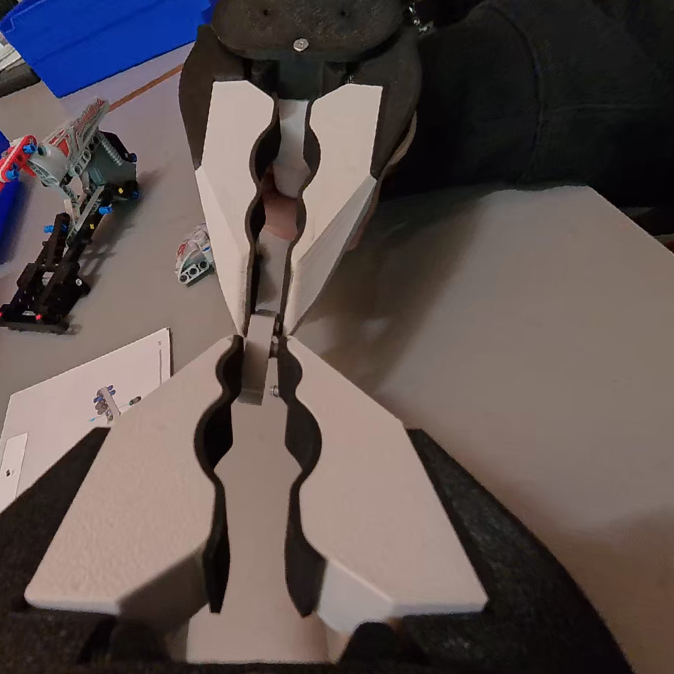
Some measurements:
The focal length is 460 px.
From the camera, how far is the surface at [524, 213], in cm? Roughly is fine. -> 26 centimetres.
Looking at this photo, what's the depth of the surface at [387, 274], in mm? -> 261 millimetres.
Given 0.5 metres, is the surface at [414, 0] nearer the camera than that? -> No.
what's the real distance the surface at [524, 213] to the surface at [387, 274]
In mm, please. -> 73 millimetres.
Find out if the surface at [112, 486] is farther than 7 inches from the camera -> No.
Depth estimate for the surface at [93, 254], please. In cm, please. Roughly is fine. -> 36 centimetres.
